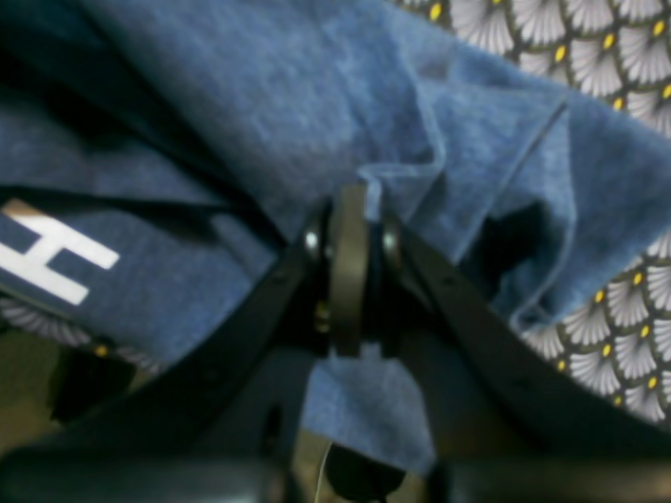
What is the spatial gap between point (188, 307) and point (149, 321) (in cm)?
1.4

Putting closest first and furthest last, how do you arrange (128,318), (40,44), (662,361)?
(40,44)
(128,318)
(662,361)

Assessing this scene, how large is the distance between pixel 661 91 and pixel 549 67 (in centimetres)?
6.3

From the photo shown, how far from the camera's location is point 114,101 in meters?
0.125

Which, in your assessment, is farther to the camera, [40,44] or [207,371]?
[40,44]

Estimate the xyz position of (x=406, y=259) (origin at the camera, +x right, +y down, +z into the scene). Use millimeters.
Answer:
(17, 2, 92)

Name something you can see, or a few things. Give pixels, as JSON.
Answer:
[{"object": "shirt", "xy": [309, 90]}]

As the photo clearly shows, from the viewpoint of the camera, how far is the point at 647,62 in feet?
0.552

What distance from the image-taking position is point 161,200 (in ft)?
0.449

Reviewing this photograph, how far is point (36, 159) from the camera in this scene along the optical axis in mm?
135

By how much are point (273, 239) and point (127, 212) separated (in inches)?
2.06

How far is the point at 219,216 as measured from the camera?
0.146 meters

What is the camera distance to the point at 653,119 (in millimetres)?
172

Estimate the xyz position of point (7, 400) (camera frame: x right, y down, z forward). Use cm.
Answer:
(-72.1, 33.0, 89.5)

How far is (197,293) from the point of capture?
0.148 m

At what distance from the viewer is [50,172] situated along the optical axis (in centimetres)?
13.5

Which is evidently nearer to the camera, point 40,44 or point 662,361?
point 40,44
